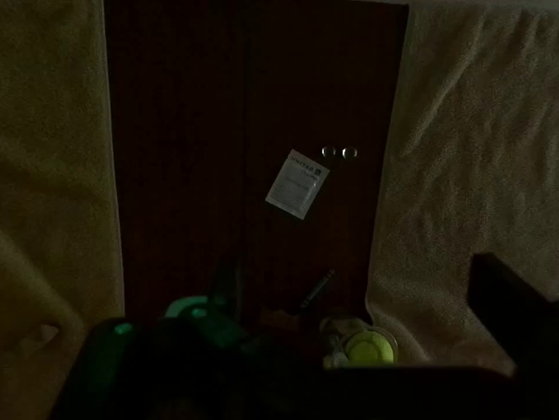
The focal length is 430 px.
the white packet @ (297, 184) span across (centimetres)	6.3
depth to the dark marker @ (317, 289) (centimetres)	63.5
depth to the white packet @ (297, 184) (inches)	23.4
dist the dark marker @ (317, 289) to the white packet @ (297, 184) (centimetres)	16.2
